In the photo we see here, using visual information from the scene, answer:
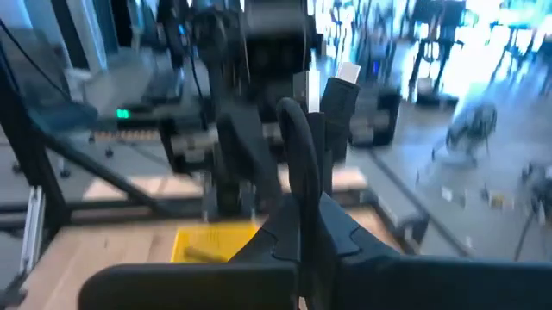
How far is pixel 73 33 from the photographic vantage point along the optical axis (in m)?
3.93

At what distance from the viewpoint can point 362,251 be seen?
0.206ft

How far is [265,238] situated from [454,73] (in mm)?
5410

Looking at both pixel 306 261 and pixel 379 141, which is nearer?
pixel 306 261

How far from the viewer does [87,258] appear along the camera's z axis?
0.54 metres

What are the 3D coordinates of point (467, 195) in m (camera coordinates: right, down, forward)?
(1.561, 0.319, 2.243)

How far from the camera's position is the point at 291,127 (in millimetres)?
99

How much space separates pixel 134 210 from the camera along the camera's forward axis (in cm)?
63.9

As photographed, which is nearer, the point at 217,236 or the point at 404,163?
the point at 217,236

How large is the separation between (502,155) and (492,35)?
2341 millimetres

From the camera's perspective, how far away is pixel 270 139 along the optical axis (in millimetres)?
212

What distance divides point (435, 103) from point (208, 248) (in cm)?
462.1

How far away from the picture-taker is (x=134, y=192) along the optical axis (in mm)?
587

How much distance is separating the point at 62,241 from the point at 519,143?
162.68 inches

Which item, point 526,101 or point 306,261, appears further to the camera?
point 526,101

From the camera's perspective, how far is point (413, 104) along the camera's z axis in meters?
4.31

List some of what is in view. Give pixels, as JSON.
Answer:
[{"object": "dark cable", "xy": [301, 186]}]

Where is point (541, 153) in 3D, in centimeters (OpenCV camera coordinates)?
(280.3, -2.8, 291.2)
